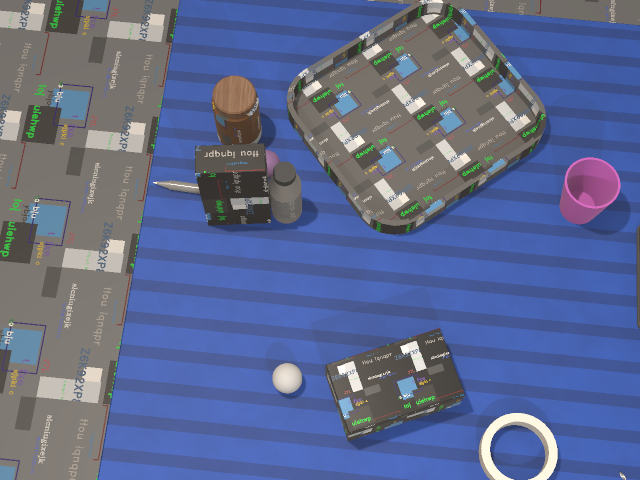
> Distance from camera: which is greater, the bottle @ <285, 193> or pixel <70, 105>?
Pixel <70, 105>
> i need the depth for the ball @ <287, 378>
I need it in metres.
1.44 metres
> Guess how far pixel <485, 457> is from the lens. I need it in metres.
1.42 metres
> How much is the distance from the cup @ <588, 189> to the ball @ <287, 378>, in metres?
0.51 metres
> What's the z-distance of the cup @ <588, 189> from the camera, in metres?
1.56 metres
